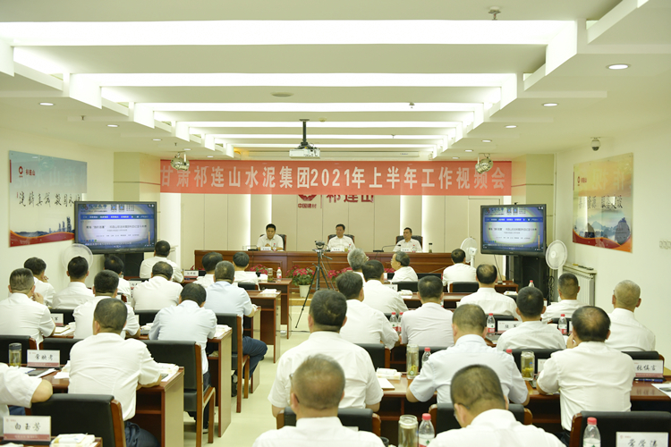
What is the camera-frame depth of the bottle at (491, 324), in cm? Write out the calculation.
Edge pixels: (490, 312), (491, 333)
Actual size parallel to the image plane ≈ 16.0 cm
Size in the image = √((491 - 490)² + (333 - 312)²) = 21 px
Focal length ≈ 710 px
Distance from the camera = focal length · actual size / size in the image = 710 · 16.0 / 21 = 541.0 cm
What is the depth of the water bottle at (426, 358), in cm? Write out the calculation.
Edge pixels: (428, 346), (423, 367)
Actual size parallel to the image plane ≈ 12.7 cm
Size in the image = √((428 - 423)² + (367 - 346)²) = 22 px
Distance from the camera = focal length · actual size / size in the image = 710 · 12.7 / 22 = 409.9 cm
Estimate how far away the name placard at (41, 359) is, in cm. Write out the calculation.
Edge pixels: (26, 358), (59, 358)
Actual size parallel to the image plane ≈ 20.5 cm
Size in the image = 59 - 26 = 33 px
Distance from the camera = focal length · actual size / size in the image = 710 · 20.5 / 33 = 441.1 cm
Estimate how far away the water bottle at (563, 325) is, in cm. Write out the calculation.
Edge pixels: (562, 313), (563, 335)
Actual size parallel to the image plane ≈ 17.9 cm
Size in the image = √((563 - 562)² + (335 - 313)²) = 22 px
Distance from the camera = focal length · actual size / size in the image = 710 · 17.9 / 22 = 577.7 cm
